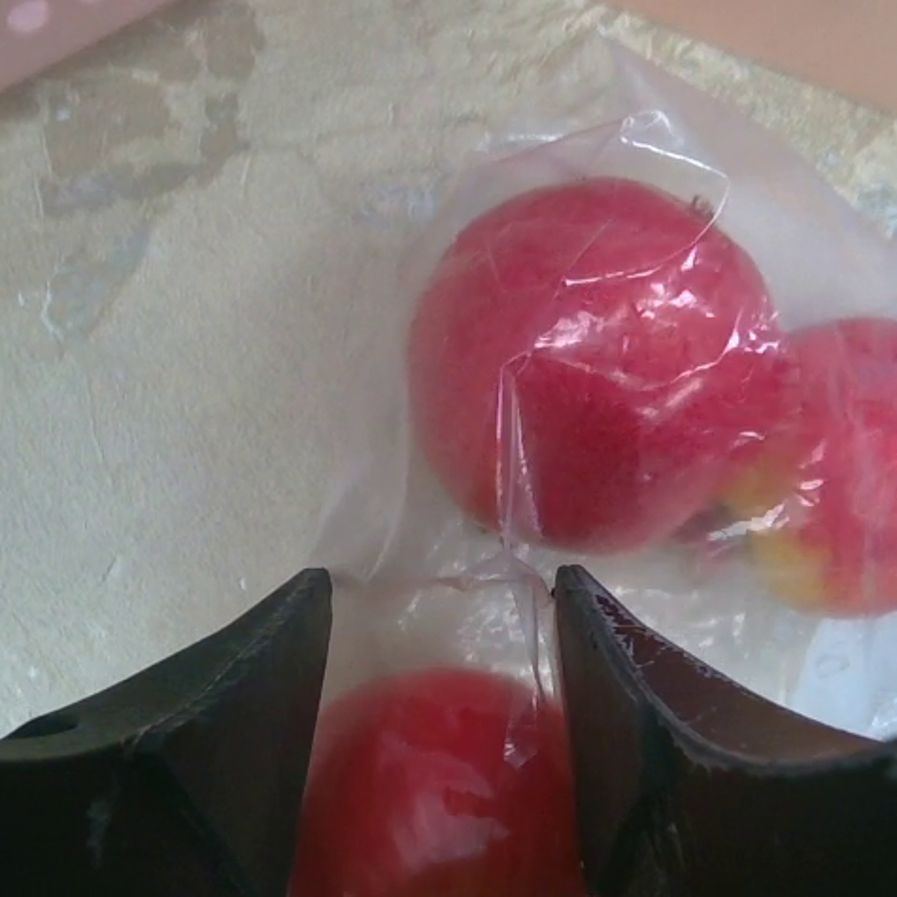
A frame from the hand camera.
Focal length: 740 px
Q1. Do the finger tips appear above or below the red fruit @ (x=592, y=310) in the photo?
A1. Below.

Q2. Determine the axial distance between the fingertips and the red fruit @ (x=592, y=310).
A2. Roughly 3.0 cm.

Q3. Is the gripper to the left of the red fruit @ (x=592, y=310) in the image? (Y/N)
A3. Y

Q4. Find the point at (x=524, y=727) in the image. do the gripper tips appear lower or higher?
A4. Higher.

